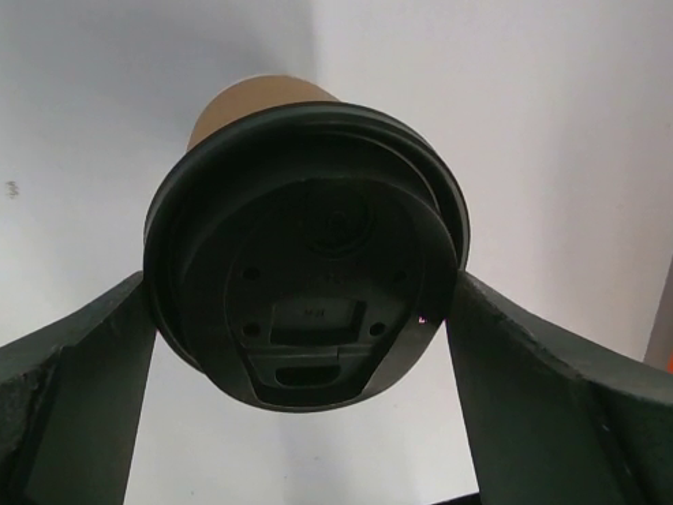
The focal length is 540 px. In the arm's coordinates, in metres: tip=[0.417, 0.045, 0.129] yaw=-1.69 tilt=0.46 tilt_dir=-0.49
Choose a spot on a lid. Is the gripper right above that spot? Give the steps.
Lid: pixel (305, 270)
Going straight down, the gripper lands at: (302, 283)
Gap right in the image ≈ -0.002 m
Gap up in the image ≈ 0.015 m
Image right, in the arm's axes = (cos(yaw), sin(yaw)) = (cos(-1.69), sin(-1.69)) = (-0.119, -0.993)
Image up, in the arm's axes = (-sin(yaw), cos(yaw)) = (0.993, -0.119)
Move = gap right × image right + gap up × image up = -0.002 × (-0.119, -0.993) + 0.015 × (0.993, -0.119) = (0.015, 0.000) m
Target = tip + move = (0.417, 0.045) + (0.015, 0.000) = (0.432, 0.045) m
Distance to move = √(0.015² + 0.000²) = 0.015 m
Lined up (within 0.02 m)? 0.015 < 0.02, so yes
